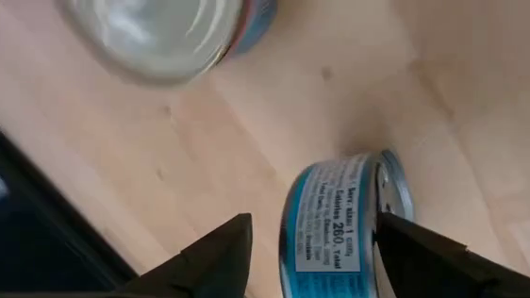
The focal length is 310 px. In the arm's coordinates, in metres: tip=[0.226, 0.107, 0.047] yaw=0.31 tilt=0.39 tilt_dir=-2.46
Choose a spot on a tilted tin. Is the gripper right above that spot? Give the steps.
Tilted tin: at (343, 240)
Where the gripper would land: (322, 226)
Gap right in the image ~ 0.011 m
Gap up in the image ~ 0.009 m (as if seen from straight overhead; perspective puts the point's pixel below the landing spot)
Image right, in the arm's axes = (cos(yaw), sin(yaw)) = (cos(0.31), sin(0.31)) = (0.952, 0.305)
Image up, in the arm's axes = (-sin(yaw), cos(yaw)) = (-0.305, 0.952)
Move = gap right * image right + gap up * image up = 0.011 * (0.952, 0.305) + 0.009 * (-0.305, 0.952) = (0.008, 0.012) m
Goal = tip + move = (0.226, 0.107) + (0.008, 0.012) = (0.234, 0.119) m
Distance to move = sqrt(0.008**2 + 0.012**2) = 0.014 m
Lined up (within 0.02 m)? 0.014 < 0.02, so yes
